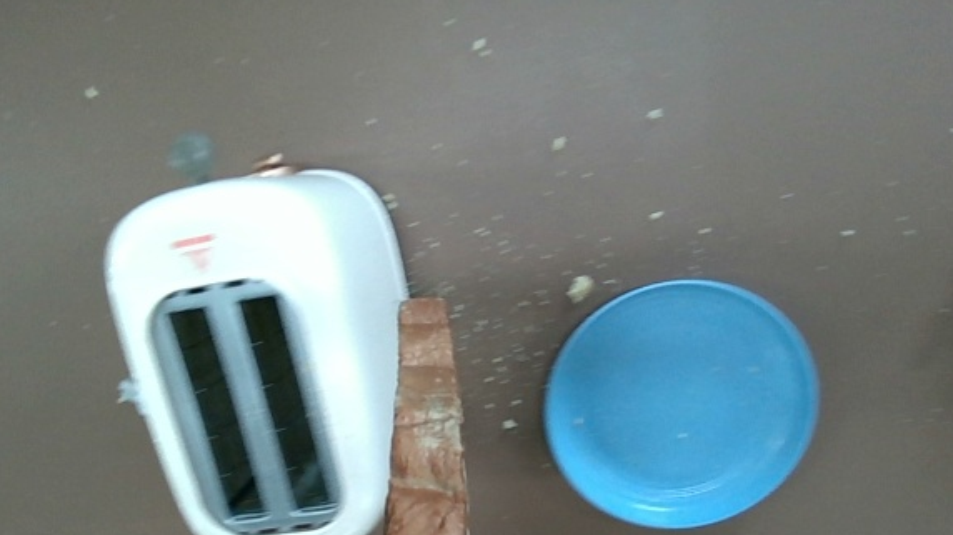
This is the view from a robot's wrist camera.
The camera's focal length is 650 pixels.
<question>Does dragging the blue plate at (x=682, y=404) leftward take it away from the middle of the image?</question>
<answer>no</answer>
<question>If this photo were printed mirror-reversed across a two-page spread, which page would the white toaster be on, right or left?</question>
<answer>right</answer>
